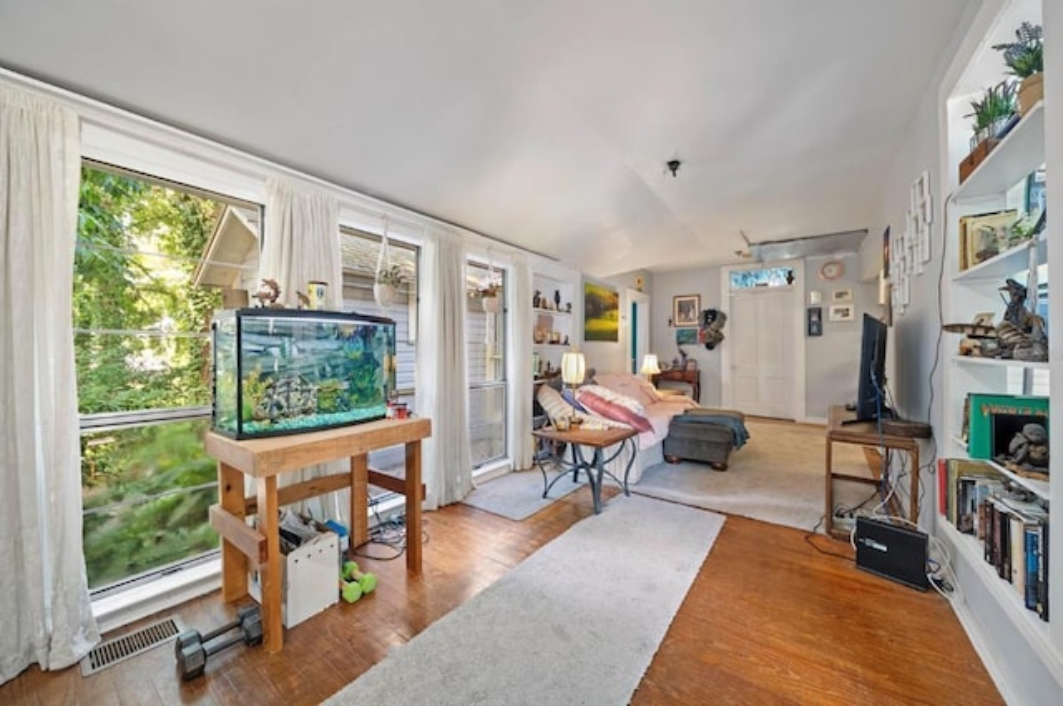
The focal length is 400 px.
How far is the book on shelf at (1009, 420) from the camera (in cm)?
154.3
